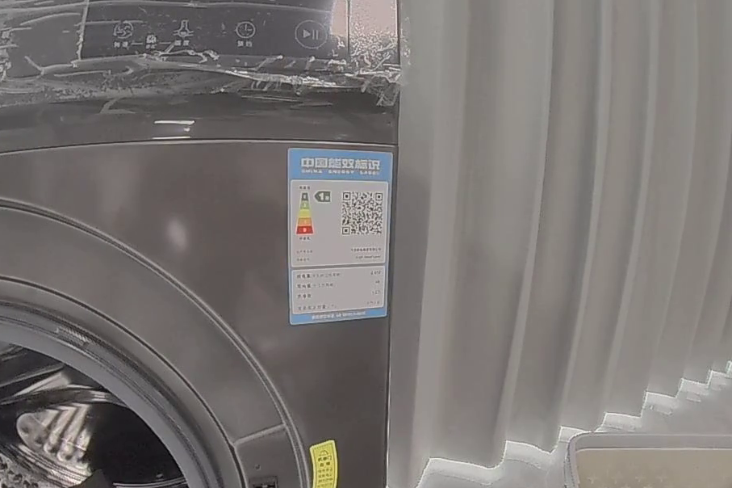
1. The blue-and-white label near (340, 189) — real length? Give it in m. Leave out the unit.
0.109
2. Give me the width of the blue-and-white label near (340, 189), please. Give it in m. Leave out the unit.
0.064
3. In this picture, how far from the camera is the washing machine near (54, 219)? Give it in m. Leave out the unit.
0.199
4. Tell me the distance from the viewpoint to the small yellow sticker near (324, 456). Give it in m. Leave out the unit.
0.302
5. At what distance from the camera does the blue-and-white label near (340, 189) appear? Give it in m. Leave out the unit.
0.254
